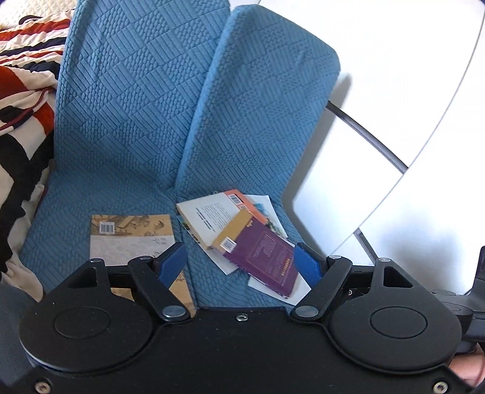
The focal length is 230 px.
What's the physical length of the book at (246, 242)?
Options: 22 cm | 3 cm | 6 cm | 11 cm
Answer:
22 cm
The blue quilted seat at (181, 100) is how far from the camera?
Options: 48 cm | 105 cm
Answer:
48 cm
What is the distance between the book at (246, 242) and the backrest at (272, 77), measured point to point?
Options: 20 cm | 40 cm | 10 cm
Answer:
40 cm
